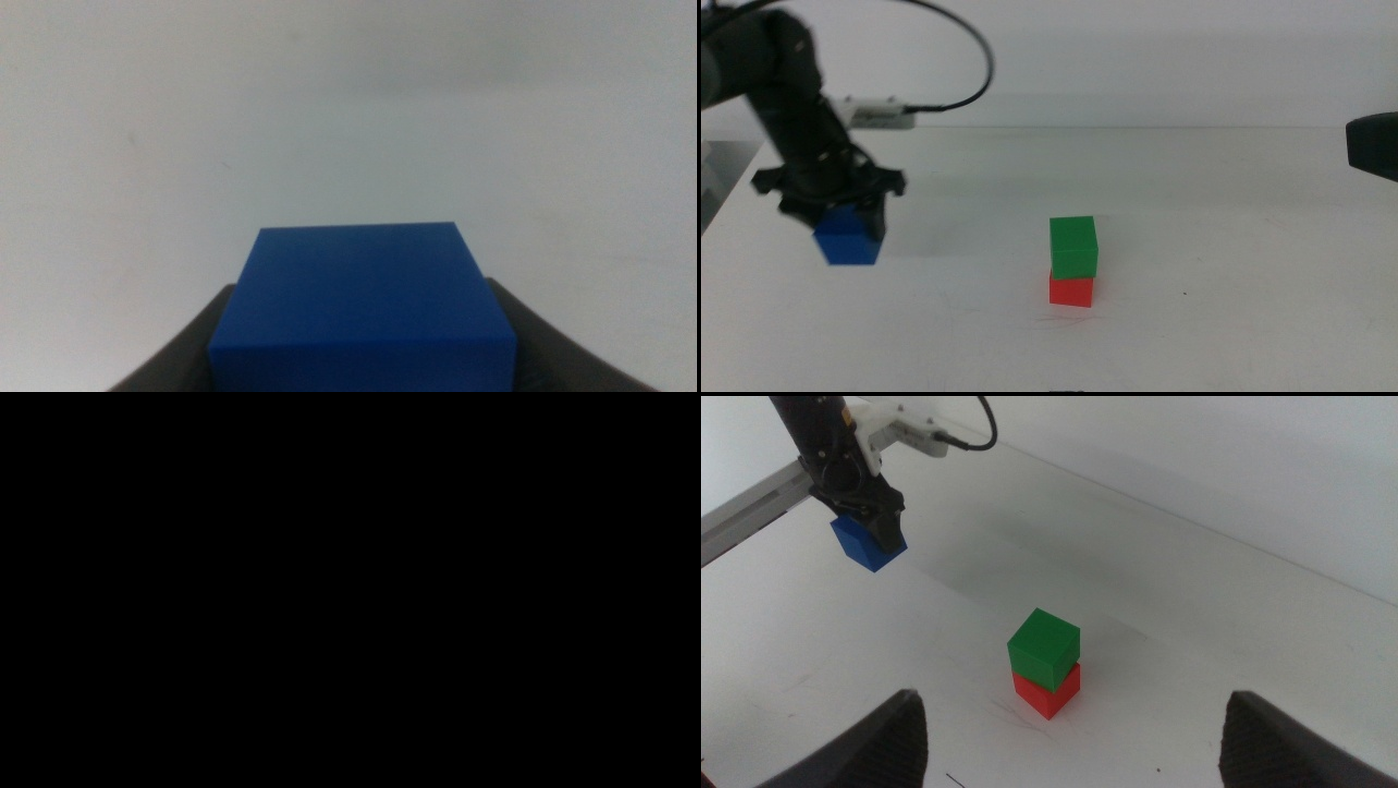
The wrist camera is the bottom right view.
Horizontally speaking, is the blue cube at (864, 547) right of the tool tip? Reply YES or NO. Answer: NO
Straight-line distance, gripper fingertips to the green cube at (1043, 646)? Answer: 33 centimeters
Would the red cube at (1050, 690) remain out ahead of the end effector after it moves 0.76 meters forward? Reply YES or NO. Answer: NO
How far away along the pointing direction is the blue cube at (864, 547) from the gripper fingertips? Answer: 38 centimeters
